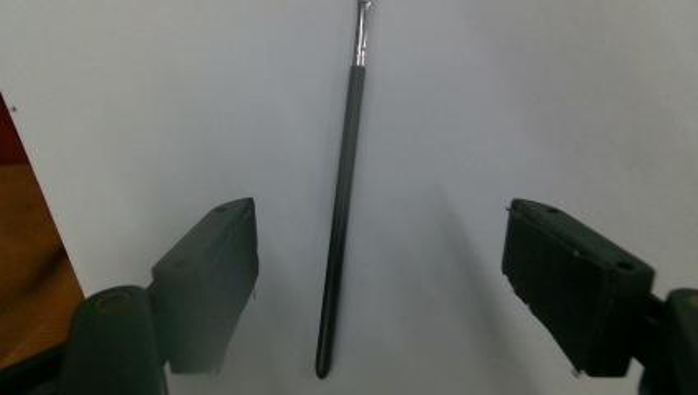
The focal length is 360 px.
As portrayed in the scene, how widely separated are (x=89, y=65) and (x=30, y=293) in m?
0.115

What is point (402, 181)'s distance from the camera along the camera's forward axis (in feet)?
0.448

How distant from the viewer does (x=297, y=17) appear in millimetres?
142

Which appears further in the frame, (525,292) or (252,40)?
(252,40)

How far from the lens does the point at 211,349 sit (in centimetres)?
7.0

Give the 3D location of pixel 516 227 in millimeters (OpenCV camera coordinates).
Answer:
(42, 8, 90)

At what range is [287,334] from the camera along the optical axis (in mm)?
135

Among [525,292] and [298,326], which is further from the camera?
[298,326]

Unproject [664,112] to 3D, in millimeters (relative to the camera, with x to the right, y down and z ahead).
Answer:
(118, -31, 132)

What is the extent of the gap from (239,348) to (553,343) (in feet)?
0.384

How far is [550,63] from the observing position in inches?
5.33

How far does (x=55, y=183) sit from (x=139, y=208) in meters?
0.036

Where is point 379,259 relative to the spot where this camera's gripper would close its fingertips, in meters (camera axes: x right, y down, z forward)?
(0.003, 0.017, 0.023)

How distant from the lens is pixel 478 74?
137 millimetres

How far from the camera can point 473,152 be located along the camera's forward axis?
0.445 feet

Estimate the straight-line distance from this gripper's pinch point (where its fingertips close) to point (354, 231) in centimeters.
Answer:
2.6

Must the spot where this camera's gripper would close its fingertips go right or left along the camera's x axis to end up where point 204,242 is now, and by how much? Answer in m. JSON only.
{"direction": "left", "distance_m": 0.038}

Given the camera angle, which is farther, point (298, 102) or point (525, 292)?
point (298, 102)

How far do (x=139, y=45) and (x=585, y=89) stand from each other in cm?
17.6

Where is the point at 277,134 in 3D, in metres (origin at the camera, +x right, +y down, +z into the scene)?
(-0.028, -0.024, 0.140)

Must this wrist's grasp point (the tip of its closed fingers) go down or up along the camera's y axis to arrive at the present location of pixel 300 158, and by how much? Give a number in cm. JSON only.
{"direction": "up", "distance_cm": 2.1}

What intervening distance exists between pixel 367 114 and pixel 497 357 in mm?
103

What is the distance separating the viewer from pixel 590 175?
13.3cm

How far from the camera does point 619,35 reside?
0.134m

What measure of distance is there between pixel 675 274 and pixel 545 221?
0.091 m
